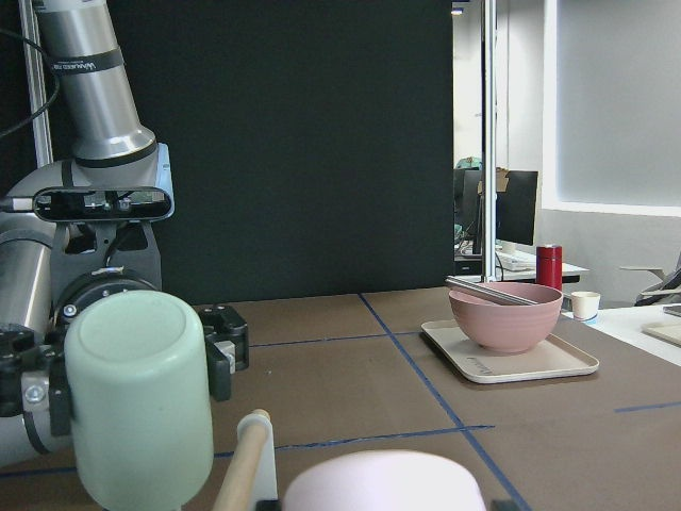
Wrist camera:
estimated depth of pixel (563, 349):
33.9 in
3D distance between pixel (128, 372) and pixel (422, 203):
50.4 in
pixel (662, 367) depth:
30.5 in
